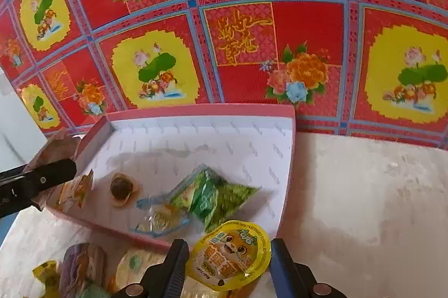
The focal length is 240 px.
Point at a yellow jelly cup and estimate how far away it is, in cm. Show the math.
Position in the image: (229, 256)
Endpoints: (196, 280), (266, 233)
Size in the image = √((266 - 196)² + (280 - 233)²) = 84 px
True size ≈ 4.2 cm
Distance = focal length · true size / size in the image = 240 · 4.2 / 84 = 12.0 cm
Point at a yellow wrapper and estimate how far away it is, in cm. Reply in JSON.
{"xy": [51, 297], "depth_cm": 16.1}
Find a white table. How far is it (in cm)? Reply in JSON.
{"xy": [383, 214], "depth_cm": 17.5}
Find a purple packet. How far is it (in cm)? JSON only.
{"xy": [78, 264], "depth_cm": 17.6}
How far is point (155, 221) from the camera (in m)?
0.178
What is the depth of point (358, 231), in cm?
17.2
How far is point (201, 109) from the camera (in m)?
0.278
